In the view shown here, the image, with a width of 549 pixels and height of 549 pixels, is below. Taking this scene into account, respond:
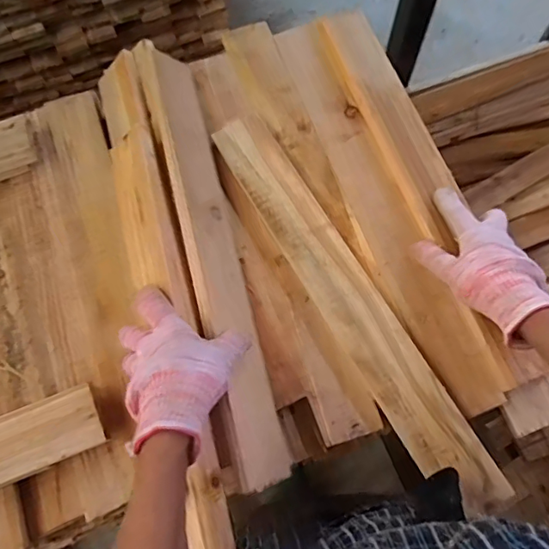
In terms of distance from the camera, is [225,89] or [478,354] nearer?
[478,354]

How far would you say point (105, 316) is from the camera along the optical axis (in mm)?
559

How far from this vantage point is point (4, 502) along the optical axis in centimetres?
49.3

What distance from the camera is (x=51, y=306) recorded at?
0.566 m

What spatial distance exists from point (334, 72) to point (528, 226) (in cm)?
66.8

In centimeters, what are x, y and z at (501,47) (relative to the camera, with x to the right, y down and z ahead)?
(73.8, -73.8, 164.9)

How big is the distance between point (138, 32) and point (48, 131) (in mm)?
705

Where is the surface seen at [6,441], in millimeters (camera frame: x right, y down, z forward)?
(-259, 162, 490)

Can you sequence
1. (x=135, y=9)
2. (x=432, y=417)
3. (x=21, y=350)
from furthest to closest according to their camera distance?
1. (x=135, y=9)
2. (x=21, y=350)
3. (x=432, y=417)

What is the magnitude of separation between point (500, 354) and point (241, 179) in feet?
1.108

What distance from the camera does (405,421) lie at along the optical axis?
49.5cm

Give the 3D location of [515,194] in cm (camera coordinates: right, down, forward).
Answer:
(52.6, -17.6, 110.8)

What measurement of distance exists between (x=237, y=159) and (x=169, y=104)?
0.097 meters

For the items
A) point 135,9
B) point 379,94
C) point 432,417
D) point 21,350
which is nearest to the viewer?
point 432,417

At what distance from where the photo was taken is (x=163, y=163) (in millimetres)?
558

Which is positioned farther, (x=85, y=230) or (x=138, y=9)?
(x=138, y=9)

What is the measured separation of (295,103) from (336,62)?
0.073 m

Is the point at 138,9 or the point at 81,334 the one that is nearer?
the point at 81,334

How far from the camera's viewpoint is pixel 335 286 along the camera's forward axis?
0.542 metres

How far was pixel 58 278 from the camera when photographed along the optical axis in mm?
576

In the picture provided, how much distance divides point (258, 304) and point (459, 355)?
21.8cm

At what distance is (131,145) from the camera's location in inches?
21.83

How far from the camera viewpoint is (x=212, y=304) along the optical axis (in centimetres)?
50.4
